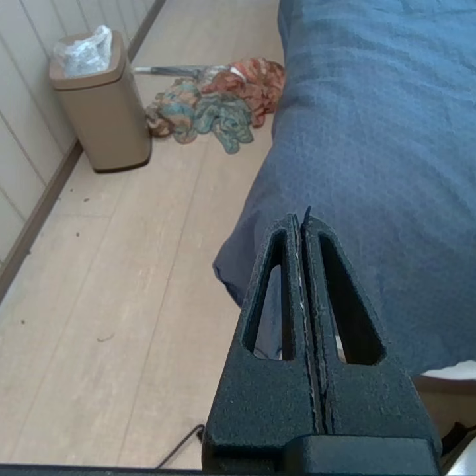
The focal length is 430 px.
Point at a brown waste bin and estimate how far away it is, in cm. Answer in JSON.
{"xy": [100, 98], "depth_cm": 107.8}
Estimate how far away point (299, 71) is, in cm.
48.3
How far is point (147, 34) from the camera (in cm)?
168.9
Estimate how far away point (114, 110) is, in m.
1.122
